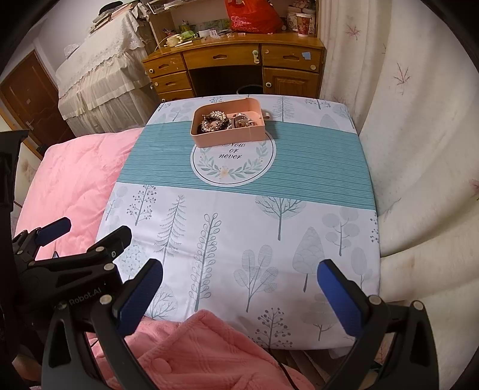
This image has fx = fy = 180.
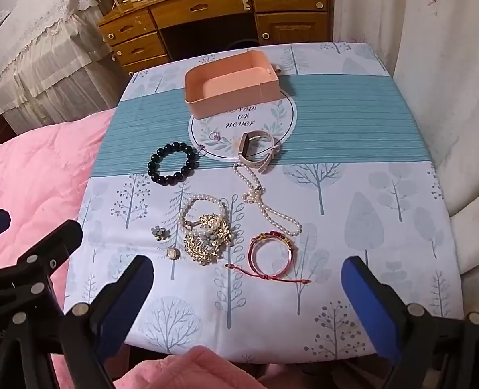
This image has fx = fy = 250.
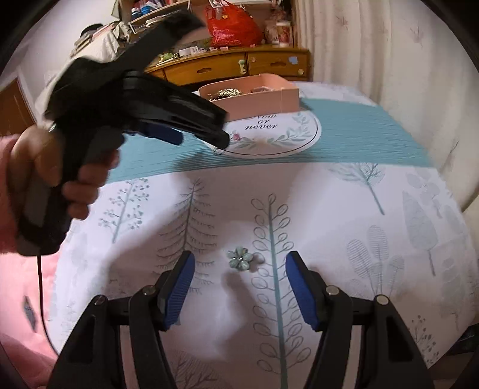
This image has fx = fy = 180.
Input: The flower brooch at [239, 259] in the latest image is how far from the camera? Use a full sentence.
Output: The z-distance from the camera to the flower brooch at [239, 259] in the latest image is 15.3 cm.
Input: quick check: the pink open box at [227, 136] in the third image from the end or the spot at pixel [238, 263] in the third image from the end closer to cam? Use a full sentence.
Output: Looking at the pink open box at [227, 136] in the third image from the end and the spot at pixel [238, 263] in the third image from the end, what sits nearer the lens is the spot at pixel [238, 263] in the third image from the end.
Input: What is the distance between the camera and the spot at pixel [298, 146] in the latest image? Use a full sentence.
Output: The distance from the camera to the spot at pixel [298, 146] in the latest image is 23.7 cm.
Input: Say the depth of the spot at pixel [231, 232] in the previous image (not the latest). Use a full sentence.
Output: Measured from the camera, the spot at pixel [231, 232] in the previous image (not the latest) is 34.5 cm away.
